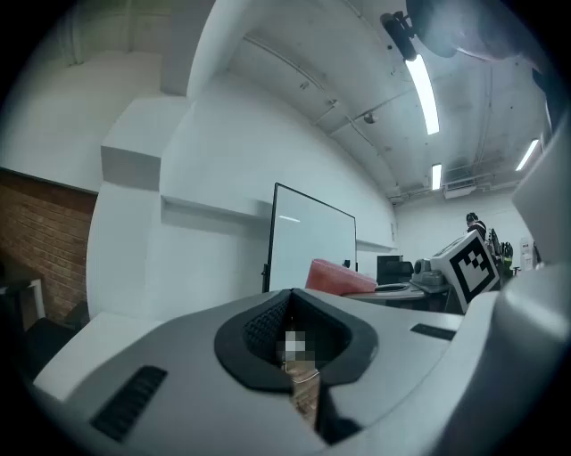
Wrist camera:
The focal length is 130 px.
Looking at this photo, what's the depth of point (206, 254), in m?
Estimated at 0.86 m.
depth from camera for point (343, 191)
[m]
Estimated at 1.90 m.
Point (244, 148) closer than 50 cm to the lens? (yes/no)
no
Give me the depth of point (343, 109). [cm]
Somewhere near 142 cm.
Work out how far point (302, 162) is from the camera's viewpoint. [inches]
Looks like 55 in.
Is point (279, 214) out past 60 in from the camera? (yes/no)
no
